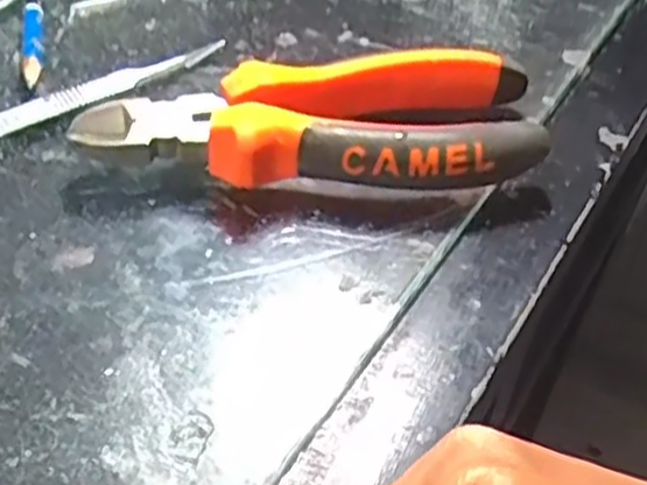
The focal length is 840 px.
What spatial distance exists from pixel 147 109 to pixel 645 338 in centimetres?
86.6

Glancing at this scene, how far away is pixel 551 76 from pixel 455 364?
0.145 metres

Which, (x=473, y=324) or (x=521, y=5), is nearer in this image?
(x=473, y=324)

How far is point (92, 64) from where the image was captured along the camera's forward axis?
0.323 meters

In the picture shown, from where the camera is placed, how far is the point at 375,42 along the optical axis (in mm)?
341

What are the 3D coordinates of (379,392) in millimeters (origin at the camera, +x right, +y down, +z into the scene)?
(15, 41, 232)

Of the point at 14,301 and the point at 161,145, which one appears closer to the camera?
the point at 14,301

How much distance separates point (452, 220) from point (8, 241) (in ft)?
0.461

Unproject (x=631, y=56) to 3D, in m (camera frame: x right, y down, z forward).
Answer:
(0.128, -0.078, 0.351)

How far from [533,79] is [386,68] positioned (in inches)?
2.80

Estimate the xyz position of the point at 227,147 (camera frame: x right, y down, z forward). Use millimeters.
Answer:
(-29, -29, 261)

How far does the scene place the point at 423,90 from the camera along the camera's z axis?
0.992 feet

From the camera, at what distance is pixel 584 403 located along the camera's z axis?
112.2 centimetres

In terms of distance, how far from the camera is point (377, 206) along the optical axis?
0.904 ft

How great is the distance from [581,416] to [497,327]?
3.131 ft

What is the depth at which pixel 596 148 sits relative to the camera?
12.19 inches

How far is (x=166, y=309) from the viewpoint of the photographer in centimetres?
24.5

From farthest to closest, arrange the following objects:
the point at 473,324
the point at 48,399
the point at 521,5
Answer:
the point at 521,5, the point at 473,324, the point at 48,399

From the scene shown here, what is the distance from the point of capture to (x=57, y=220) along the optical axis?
268 millimetres

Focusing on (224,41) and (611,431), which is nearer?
(224,41)

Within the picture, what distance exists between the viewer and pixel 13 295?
0.246m

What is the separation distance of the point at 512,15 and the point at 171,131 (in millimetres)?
170

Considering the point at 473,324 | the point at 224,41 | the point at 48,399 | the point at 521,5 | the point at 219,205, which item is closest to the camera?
the point at 48,399
